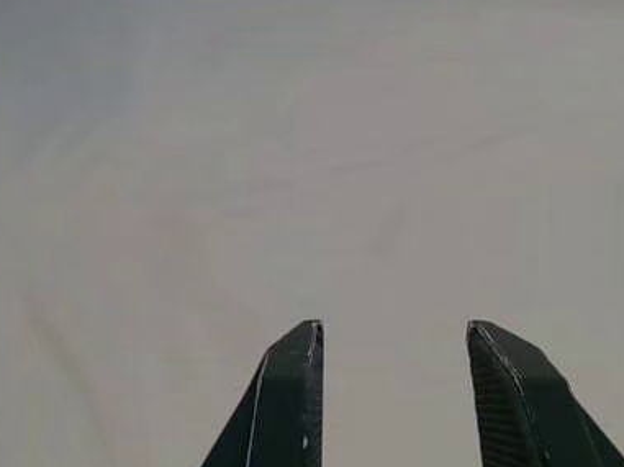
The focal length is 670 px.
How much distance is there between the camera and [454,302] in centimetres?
49.8

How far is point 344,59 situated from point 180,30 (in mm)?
221

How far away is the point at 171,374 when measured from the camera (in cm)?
48.4

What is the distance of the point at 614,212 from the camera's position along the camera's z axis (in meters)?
0.55

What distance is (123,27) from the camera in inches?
34.51

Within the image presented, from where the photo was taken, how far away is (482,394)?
10.1 cm

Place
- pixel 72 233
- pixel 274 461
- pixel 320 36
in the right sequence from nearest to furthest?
pixel 274 461 < pixel 72 233 < pixel 320 36

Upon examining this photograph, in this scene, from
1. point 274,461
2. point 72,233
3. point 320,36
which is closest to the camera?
point 274,461

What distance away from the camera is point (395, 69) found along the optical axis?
0.77 meters

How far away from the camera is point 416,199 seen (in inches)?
23.28

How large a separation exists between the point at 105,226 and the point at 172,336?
0.498 feet

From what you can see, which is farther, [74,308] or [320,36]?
[320,36]

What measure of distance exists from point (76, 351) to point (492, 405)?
0.47m

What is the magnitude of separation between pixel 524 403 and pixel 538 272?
17.91 inches

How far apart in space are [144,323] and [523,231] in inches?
12.32

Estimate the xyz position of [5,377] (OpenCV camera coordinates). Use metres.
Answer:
(-0.225, 0.107, 0.500)

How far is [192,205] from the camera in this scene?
0.62 metres

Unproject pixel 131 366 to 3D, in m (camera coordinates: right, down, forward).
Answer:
(-0.131, 0.097, 0.493)

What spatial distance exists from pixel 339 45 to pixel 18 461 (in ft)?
1.87

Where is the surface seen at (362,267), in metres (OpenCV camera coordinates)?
(0.042, 0.028, 0.537)

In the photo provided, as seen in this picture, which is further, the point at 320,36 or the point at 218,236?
the point at 320,36

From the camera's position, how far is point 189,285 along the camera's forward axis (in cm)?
54.5

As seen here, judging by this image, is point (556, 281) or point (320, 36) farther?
point (320, 36)
